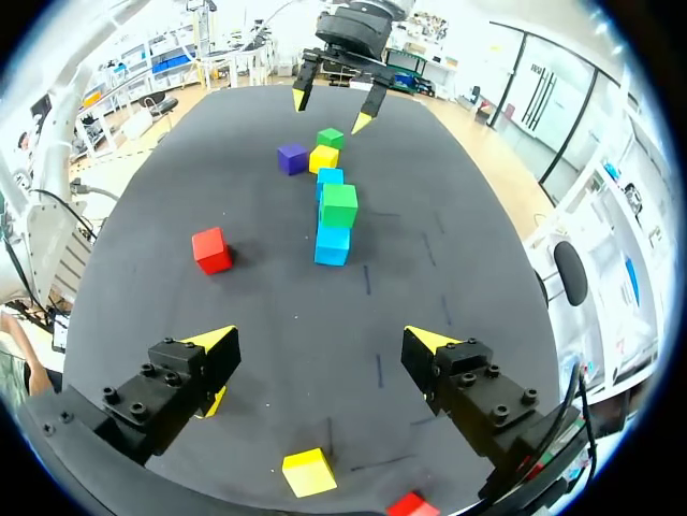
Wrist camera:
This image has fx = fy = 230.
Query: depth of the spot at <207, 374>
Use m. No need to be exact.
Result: 0.07 metres
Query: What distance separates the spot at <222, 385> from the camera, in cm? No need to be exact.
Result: 8 centimetres
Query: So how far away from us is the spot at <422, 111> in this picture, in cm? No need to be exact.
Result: 53 centimetres
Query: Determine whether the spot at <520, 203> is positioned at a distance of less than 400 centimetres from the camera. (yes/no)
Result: yes
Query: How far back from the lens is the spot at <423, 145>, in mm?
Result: 396 millimetres
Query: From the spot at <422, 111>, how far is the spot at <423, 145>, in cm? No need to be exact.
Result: 25 centimetres
